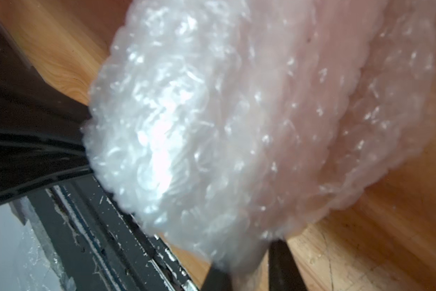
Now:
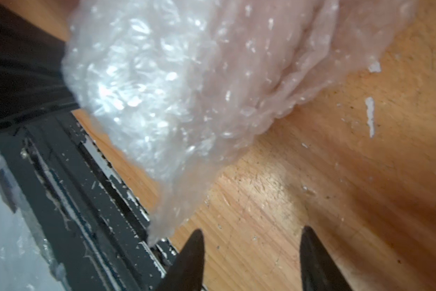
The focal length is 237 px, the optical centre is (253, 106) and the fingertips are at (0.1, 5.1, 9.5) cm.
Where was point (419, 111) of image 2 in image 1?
out of view
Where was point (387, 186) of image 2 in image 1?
[412, 217]
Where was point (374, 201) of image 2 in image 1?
[398, 232]
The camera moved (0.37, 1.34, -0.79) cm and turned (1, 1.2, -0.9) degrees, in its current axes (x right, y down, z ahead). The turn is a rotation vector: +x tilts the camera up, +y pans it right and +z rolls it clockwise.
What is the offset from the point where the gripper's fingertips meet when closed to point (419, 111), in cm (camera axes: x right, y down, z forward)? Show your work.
Same point in image 1: out of view, so can't triangulate
Depth ≈ 11.3 cm
Right of the camera = (x − centre x) × depth / focal length = (419 − 253) × 11.3 / 237 = 7.9 cm
Down from the camera = (y − centre y) × depth / focal length = (111 − 106) × 11.3 / 237 = 0.2 cm
Offset = (right, down, depth) − fingertips = (7.9, 0.2, 11.3) − (0.1, 5.1, 9.5) = (7.8, -4.9, 1.8) cm
If I closed now, would that point be between the fingertips? no
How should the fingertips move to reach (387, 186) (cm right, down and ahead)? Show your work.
Same point in image 1: (412, 217)
Lens distortion: small
Without the rotation = (412, 217) rotated by (-1, -1.2, 0.9) degrees = (404, 223)
Disparity in y = 223 − 186 = 37 px
Pixels from centre = 223 − 106 = 117 px
Depth = (focal length × move down − pixels from centre × move ahead) / disparity = (237 × 1.34 − 117 × (-0.79)) / 37 = (317.58 − (-92.43)) / 37 = 410.01 / 37 = 11.1 cm
Right of the camera ≈ 6.3 cm
Down from the camera ≈ 3.5 cm
Offset = (right, down, depth) − fingertips = (6.3, 3.5, 11.1) − (0.1, 5.1, 9.5) = (6.2, -1.6, 1.6) cm
If I closed now, would that point be between the fingertips? no
